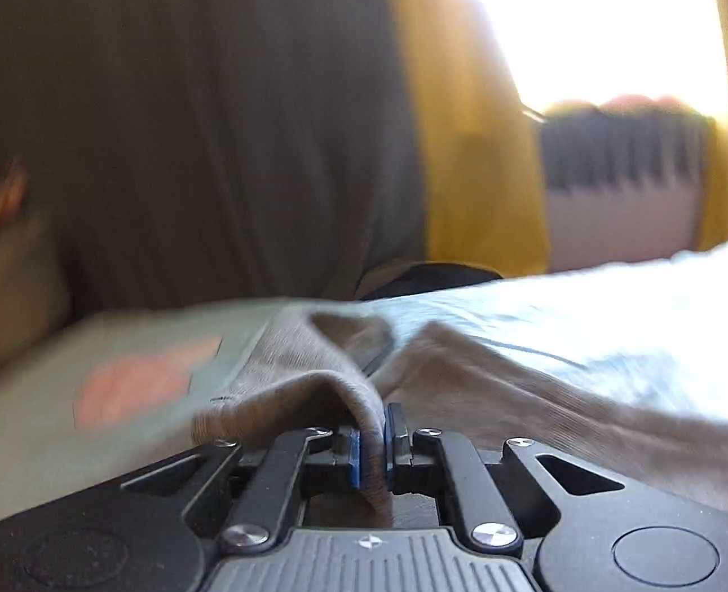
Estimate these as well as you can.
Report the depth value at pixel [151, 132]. About 101.0cm.
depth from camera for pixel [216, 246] About 112.0cm.
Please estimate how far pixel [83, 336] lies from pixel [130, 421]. About 29.9cm.
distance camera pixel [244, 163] About 98.9cm.
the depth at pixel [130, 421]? About 27.5cm.
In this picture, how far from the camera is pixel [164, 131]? About 99.7cm.
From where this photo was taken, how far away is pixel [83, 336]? About 48.5cm.
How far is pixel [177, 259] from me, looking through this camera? About 117.8cm.
